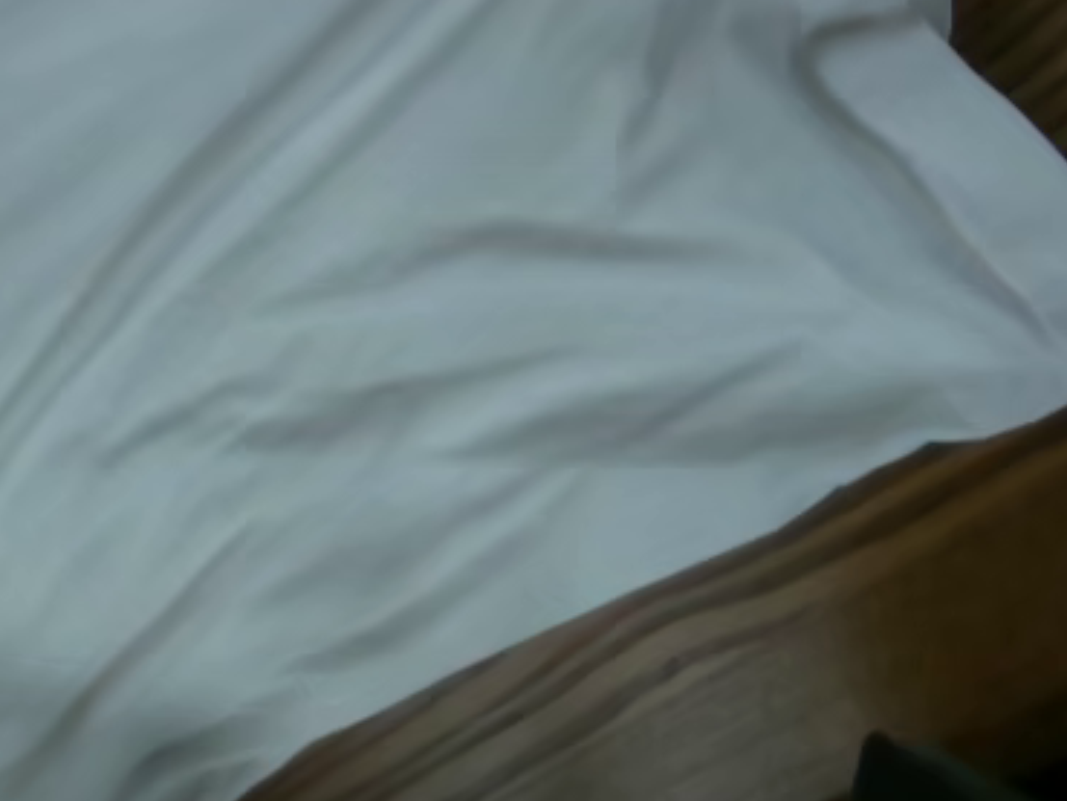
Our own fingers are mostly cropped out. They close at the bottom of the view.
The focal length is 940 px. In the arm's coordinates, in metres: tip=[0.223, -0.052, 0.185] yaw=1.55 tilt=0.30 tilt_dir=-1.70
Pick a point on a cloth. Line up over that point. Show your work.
Cloth: at (195, 302)
Spot straight below the gripper: (628, 297)
Offset right in the picture ~ -0.143 m
Offset up in the picture ~ -0.014 m
Picture right, in the arm's axes = (cos(yaw), sin(yaw)) = (cos(1.55), sin(1.55)) = (0.021, 1.000)
Picture up, in the arm's axes = (-sin(yaw), cos(yaw)) = (-1.000, 0.021)
Move = offset right * picture right + offset up * picture up = -0.143 * (0.021, 1.000) + (-0.014) * (-1.000, 0.021) = (0.011, -0.143) m
New position = tip + move = (0.223, -0.052) + (0.011, -0.143) = (0.234, -0.195) m
Length of the move = sqrt(0.011**2 + (-0.143)**2) = 0.143 m
Lined up to begin with (within 0.02 m)? 0.143 >= 0.02, so no
